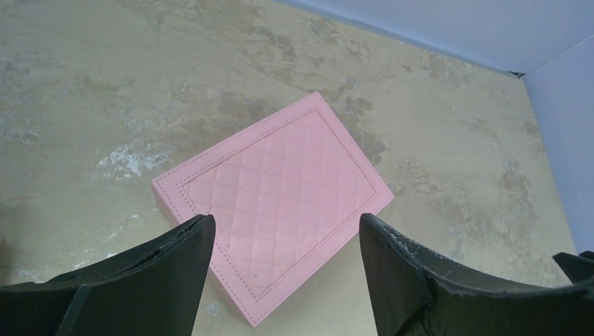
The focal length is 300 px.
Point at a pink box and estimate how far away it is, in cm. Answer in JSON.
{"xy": [285, 182], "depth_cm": 33.5}
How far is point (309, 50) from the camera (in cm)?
55.2
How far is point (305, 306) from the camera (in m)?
0.400
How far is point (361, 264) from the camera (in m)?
0.446
